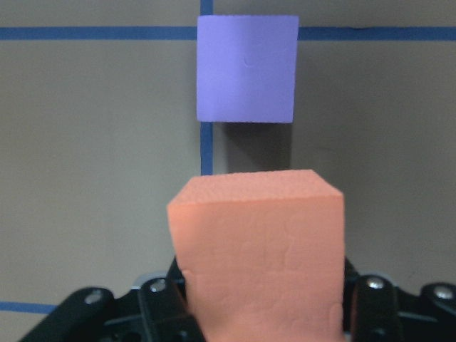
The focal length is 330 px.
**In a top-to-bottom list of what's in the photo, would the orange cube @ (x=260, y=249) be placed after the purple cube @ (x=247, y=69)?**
yes

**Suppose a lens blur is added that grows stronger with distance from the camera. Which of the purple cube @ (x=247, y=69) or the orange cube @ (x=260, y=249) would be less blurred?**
the orange cube

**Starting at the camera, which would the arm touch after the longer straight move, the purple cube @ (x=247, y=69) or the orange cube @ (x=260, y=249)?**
the purple cube

